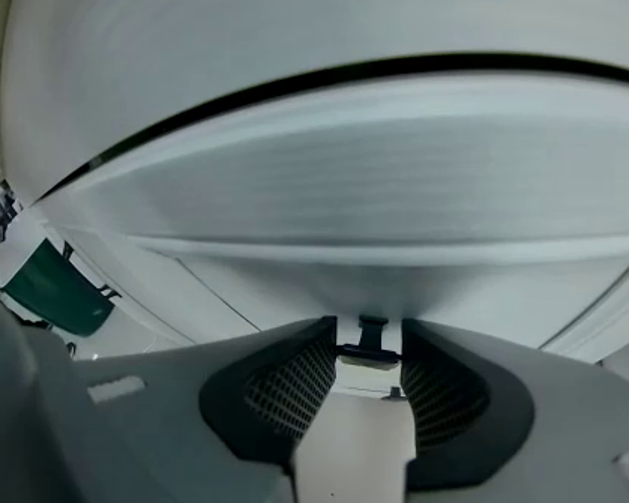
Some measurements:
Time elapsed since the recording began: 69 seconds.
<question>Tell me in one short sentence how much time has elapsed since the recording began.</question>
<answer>69 seconds have elapsed since the recording began.</answer>
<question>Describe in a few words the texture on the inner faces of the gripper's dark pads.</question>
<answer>A grid-like mesh</answer>
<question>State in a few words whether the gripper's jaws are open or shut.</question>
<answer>Open, with a gap between</answer>
<question>I want to know how far the spot at pixel (x=340, y=404) is from the camera. I need it in mm. Return JSON.</question>
<answer>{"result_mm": 512}</answer>
<question>Check whether the distance from the camera to the spot at (x=370, y=347) exceeds 170 mm. Return JSON.</question>
<answer>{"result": false}</answer>
<question>checking depth order, the spot at pixel (x=365, y=398) or the spot at pixel (x=347, y=359) nearer the camera? Return JSON.</question>
<answer>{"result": "spot at pixel (x=347, y=359)"}</answer>
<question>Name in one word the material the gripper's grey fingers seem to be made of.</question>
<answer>Plastic</answer>
